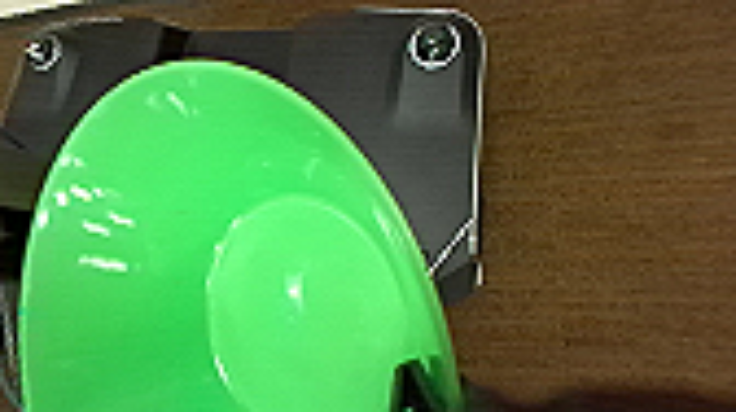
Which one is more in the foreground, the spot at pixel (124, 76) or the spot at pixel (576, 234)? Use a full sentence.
In the depth comparison of the spot at pixel (124, 76) and the spot at pixel (576, 234), the closer one is the spot at pixel (124, 76).

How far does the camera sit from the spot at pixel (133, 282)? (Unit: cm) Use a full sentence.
The estimated depth of the spot at pixel (133, 282) from the camera is 17.4 centimetres.

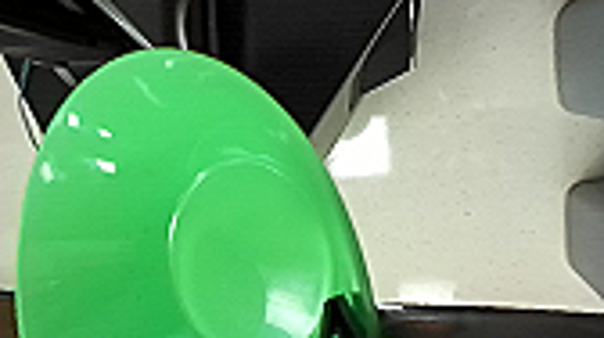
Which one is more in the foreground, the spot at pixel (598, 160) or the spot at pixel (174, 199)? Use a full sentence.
In the depth comparison of the spot at pixel (598, 160) and the spot at pixel (174, 199), the closer one is the spot at pixel (174, 199).

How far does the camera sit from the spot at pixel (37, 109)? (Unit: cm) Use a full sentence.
The estimated depth of the spot at pixel (37, 109) from the camera is 53.6 centimetres.

